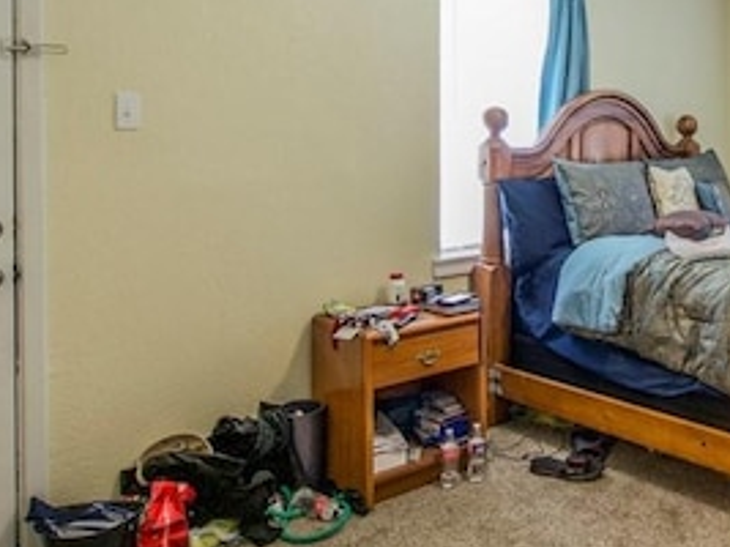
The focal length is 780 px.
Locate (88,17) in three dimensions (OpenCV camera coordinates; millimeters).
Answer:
(-850, -833, 2687)

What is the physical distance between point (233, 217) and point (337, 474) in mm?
1011

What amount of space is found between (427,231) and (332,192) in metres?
0.50

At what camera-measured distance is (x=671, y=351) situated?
8.72 ft

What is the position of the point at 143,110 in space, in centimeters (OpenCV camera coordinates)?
(-71, -56, 282)

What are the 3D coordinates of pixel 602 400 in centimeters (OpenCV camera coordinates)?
(94, 50, 300)

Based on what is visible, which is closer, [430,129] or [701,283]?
[701,283]

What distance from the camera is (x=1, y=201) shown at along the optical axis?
2.63 metres

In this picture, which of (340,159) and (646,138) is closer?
(340,159)

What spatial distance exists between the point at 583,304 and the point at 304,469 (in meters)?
1.18

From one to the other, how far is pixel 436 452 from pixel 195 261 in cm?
113

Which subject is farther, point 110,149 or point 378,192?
point 378,192

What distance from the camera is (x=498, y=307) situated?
11.4ft

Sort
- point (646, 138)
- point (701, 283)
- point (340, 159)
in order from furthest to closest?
point (646, 138), point (340, 159), point (701, 283)

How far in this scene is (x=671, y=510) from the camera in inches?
104

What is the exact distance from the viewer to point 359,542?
2696 millimetres

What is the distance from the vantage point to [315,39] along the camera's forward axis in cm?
311

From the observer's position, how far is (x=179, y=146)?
2900 mm

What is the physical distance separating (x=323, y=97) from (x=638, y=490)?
76.1 inches

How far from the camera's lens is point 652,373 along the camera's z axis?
276cm

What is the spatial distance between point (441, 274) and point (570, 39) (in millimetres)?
1394

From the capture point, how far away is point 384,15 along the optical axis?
3.25m

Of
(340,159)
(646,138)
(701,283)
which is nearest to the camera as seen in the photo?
(701,283)
